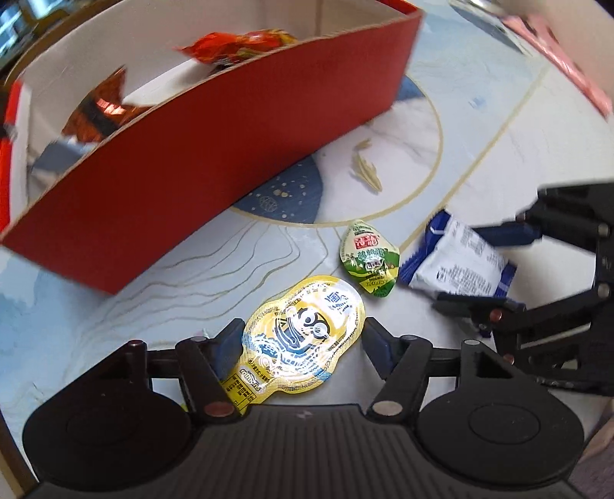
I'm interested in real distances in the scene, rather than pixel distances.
The distance of the point at (495,141) from the point at (349,117) is about 17cm.
The segment joining the point at (469,402) and the point at (475,62) has a length of 44cm.
In this image, the depth of the point at (469,402) is roughly 6cm.
Between the point at (475,62) and the point at (150,146), the one lying at greater depth is the point at (475,62).
Of the two, the point at (495,141) and the point at (165,184), the one nearest the camera is the point at (165,184).
The point at (349,117) lies at roughly 20cm from the camera.
The estimated depth of the point at (529,352) from the camera is 10cm.
